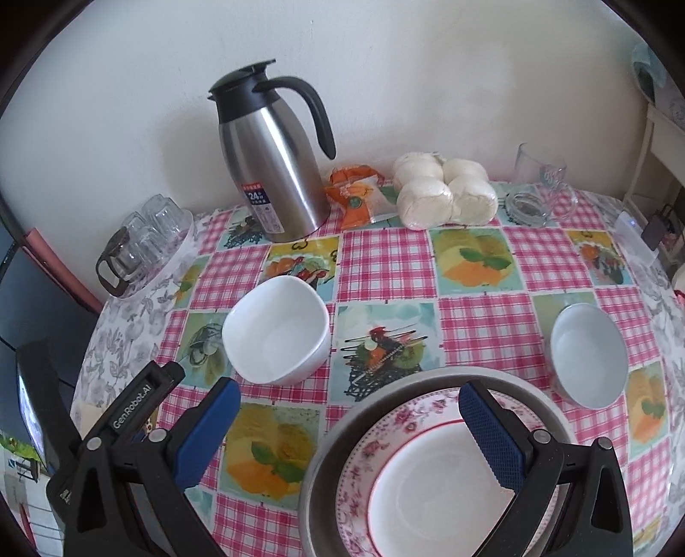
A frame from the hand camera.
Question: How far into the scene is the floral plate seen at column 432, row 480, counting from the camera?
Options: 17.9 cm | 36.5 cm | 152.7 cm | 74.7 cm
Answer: 17.9 cm

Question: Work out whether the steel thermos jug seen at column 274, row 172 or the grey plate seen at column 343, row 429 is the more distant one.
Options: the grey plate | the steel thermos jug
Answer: the steel thermos jug

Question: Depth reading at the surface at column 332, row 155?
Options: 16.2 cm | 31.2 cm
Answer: 31.2 cm

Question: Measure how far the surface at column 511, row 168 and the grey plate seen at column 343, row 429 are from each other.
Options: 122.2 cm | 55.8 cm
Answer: 55.8 cm

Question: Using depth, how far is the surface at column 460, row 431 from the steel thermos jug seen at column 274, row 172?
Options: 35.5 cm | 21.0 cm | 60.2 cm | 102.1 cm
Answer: 35.5 cm

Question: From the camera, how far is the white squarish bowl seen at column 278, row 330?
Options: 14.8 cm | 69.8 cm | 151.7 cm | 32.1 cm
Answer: 32.1 cm

